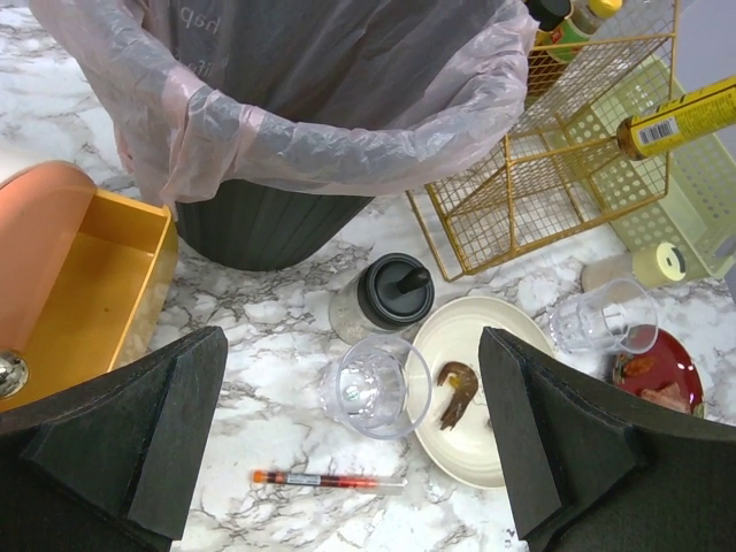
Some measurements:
checking depth order, the surface at (60, 278) or the surface at (453, 470) nearer the camera? Answer in JSON.
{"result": "surface at (60, 278)"}
camera to the surface at (97, 250) distance pls
Answer in centimeters. Answer in JSON.
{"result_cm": 30.6}
Range to the surface at (672, 397)? Answer in centimeters. Answer in JSON.
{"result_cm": 58.1}
What's the distance to the surface at (487, 355) from the camera position? Answer in centimeters. Answer in JSON.
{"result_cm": 14.1}
camera to the surface at (223, 424) distance pls
Answer in centimeters. Answer in JSON.
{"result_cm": 39.7}
Distance of the surface at (98, 173) from the lens? Answer in centimeters. Answer in JSON.
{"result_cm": 41.5}
